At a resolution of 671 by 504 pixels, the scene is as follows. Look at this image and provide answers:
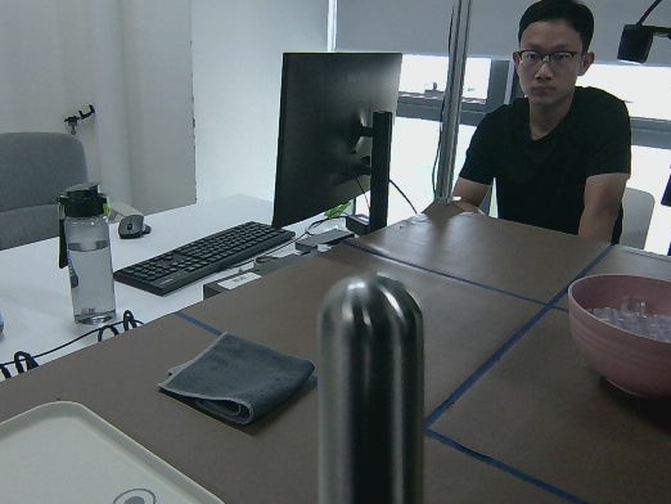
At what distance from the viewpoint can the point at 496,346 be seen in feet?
2.58

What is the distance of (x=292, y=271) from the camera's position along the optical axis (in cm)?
100.3

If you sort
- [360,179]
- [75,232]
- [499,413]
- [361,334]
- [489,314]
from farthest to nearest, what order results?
[360,179], [75,232], [489,314], [499,413], [361,334]

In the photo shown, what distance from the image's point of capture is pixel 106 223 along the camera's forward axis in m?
1.00

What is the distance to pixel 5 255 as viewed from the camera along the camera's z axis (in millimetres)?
1299

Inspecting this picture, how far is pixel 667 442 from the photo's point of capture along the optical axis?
1.991 feet

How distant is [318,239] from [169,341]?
682mm

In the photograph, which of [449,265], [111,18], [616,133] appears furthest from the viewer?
[111,18]

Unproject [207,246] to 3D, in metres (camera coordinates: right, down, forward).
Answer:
(-0.291, -0.013, 1.360)

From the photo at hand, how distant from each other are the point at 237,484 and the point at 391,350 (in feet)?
1.52

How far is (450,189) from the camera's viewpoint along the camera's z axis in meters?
1.47

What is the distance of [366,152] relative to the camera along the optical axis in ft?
4.49

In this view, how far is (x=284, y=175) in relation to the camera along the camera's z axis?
1.10m

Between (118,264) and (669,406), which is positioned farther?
(118,264)

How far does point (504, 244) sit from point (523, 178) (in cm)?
57.6

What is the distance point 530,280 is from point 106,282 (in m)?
0.72

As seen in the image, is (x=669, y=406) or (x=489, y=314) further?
(x=489, y=314)

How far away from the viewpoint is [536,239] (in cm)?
122.6

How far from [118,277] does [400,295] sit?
116.6 cm

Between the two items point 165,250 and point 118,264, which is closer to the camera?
point 118,264

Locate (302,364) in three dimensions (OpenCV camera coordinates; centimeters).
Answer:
(-3.8, 13.0, 69.4)

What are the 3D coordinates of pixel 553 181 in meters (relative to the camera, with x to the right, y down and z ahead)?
(0.599, -0.193, 1.651)

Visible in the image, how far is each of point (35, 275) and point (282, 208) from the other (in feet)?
1.73
